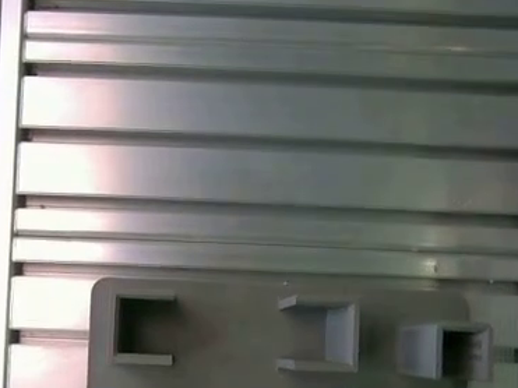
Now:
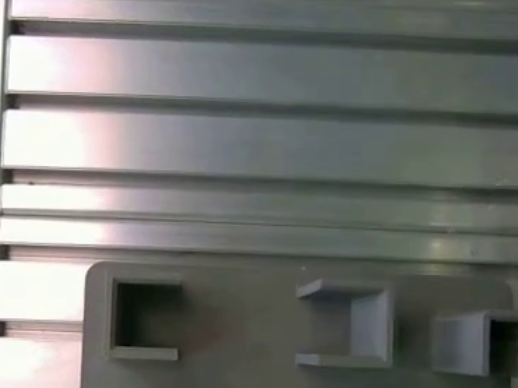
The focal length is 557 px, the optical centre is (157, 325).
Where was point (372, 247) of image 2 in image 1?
[344, 264]
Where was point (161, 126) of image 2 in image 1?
[158, 157]
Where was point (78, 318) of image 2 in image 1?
[85, 328]
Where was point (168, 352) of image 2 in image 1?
[163, 358]
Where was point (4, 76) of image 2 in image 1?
[19, 112]
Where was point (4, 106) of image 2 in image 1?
[19, 139]
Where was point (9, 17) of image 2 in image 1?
[23, 60]
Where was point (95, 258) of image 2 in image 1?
[101, 274]
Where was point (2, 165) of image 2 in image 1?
[17, 191]
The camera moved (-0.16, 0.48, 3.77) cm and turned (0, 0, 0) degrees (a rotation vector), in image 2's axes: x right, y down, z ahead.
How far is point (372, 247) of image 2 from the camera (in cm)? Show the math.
Same point in image 1: (344, 264)
Lens distortion: small
Without the rotation = (344, 264) rotated by (0, 0, 0) degrees = (344, 264)
Shift in x = 344 − 372 = -28 px
Pixels from centre = 344 − 157 = 187 px
Depth = (focal length × move right − pixels from centre × move ahead) ÷ shift = (557 × (-0.16) − 187 × 3.77) ÷ (-28) = (-89.12 − 704.99) ÷ (-28) = -794.11 ÷ (-28) = 28.4 cm
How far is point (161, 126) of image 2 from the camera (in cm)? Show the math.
Same point in image 1: (158, 157)
Lens distortion: small
Without the rotation = (158, 157) rotated by (0, 0, 0) degrees = (158, 157)
Shift in y = 157 − 126 = 31 px
Pixels from centre = 157 − 325 = -168 px
Depth = (focal length × move down − pixels from centre × move ahead) ÷ shift = (557 × 0.48 − (-168) × 3.77) ÷ 31 = (267.36 − (-633.36)) ÷ 31 = 900.72 ÷ 31 = 29.1 cm
